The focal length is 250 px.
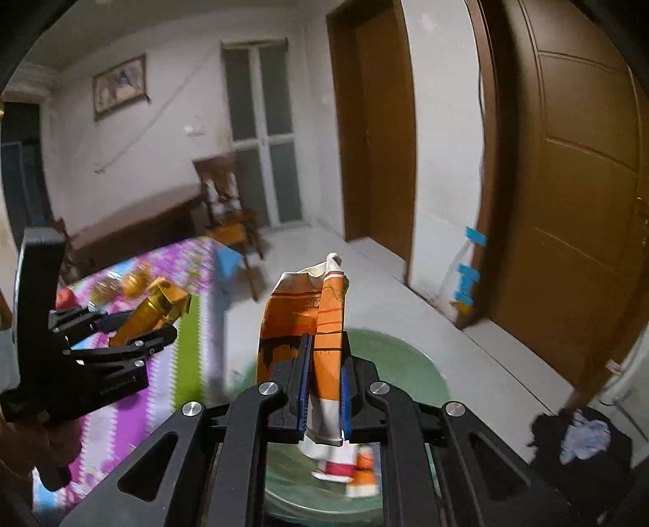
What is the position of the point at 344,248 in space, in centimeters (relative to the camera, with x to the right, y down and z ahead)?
(18.1, -25.3, 218.6)

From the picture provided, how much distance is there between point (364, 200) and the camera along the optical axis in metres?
2.12

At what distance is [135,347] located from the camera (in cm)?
14.4

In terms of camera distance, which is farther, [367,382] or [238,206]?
[238,206]

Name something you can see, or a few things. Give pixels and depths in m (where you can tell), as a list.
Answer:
- green bin [405,357]: 0.296 m
- brown door [567,182]

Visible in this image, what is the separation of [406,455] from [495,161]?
1.11 meters

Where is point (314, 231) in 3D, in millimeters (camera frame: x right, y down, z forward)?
(-98, -474, 2584)

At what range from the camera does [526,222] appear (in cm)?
87.8

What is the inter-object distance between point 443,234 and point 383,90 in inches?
46.47

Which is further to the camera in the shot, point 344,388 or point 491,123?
point 491,123

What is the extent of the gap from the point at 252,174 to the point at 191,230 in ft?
2.69

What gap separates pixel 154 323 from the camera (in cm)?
19.5

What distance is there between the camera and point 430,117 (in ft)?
3.20

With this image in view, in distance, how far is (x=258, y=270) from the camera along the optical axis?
1951mm

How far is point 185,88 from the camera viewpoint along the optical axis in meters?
1.54

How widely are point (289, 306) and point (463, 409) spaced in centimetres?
9.4

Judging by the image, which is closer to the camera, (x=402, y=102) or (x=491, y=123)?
(x=491, y=123)

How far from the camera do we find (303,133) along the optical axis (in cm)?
223.0
